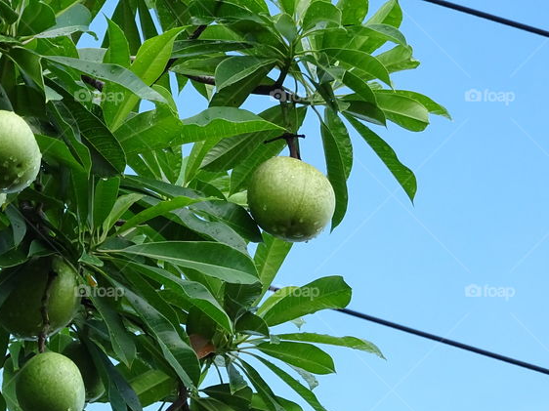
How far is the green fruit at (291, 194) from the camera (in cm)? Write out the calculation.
Opposite edges: (246, 199), (336, 199)
True size ≈ 8.1 cm
Apparent size = 336 − 246 = 90 px
Focal length ≈ 5030 px
Depth = focal length × true size / apparent size = 5030 × 8.1 / 90 = 452.7 cm
